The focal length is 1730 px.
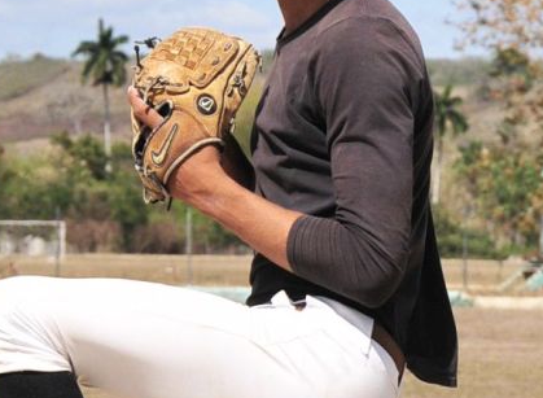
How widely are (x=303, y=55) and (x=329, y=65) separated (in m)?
0.12

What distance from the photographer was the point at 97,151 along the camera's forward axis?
239 feet

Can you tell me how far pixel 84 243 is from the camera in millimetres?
50954

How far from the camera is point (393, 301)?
342 centimetres

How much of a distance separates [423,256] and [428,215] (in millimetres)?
85

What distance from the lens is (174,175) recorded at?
334 centimetres

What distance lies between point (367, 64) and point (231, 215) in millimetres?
388

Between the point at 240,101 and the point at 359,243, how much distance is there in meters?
0.49

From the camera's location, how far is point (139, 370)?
3.17 m

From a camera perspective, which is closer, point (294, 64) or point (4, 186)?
point (294, 64)

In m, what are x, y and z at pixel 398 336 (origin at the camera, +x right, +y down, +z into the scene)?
(0.25, 0.27, 3.43)

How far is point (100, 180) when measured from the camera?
6484cm

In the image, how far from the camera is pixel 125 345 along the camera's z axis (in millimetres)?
3144

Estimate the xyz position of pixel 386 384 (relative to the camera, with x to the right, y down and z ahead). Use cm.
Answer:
(22, 36, 331)

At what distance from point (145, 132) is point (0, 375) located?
1.96ft

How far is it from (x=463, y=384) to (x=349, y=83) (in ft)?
51.6

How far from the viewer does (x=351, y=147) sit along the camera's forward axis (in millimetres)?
3197

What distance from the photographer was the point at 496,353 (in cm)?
2272

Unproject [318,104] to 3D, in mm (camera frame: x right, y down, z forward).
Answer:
(90, -182, 3335)

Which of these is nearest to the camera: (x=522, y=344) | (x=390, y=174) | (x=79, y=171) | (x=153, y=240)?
(x=390, y=174)

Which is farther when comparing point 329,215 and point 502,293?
point 502,293

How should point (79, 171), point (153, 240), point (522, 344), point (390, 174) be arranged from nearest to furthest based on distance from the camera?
point (390, 174) < point (522, 344) < point (153, 240) < point (79, 171)

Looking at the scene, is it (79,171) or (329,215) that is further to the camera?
(79,171)
